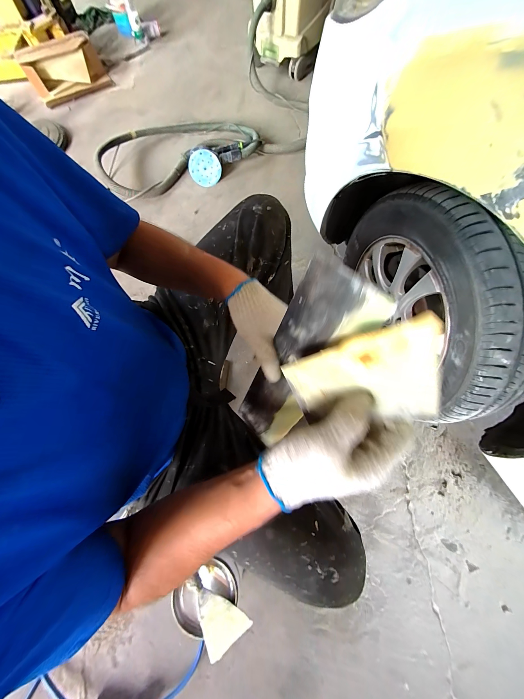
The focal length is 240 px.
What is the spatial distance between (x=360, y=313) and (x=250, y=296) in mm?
134

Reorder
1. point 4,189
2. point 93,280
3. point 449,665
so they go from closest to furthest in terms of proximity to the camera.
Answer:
point 4,189, point 93,280, point 449,665

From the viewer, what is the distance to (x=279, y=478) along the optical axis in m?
0.205

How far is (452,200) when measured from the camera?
399 mm

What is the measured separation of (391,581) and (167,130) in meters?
2.138

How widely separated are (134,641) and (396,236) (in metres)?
1.263

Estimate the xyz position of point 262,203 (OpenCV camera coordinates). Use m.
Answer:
(0.001, -0.277, 0.450)

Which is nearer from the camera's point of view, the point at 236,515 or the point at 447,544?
the point at 236,515

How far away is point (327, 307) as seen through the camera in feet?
0.768

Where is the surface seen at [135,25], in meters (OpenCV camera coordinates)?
(-0.818, -2.094, 1.533)

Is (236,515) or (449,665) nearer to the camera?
(236,515)

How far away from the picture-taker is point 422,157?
34.5 centimetres

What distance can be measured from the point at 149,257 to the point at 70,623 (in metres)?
0.394

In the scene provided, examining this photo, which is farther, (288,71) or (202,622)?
(288,71)

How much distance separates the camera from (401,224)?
507 mm

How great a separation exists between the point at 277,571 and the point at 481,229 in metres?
0.573

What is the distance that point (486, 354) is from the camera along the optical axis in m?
0.382

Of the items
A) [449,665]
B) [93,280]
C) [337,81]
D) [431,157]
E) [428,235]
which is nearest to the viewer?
[93,280]

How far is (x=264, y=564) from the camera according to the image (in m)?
0.313

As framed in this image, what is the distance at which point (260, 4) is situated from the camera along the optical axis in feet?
3.962

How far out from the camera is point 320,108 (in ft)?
1.968

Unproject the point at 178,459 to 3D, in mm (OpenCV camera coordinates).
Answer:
(-138, 183, 393)

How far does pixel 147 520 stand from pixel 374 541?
75.4 centimetres
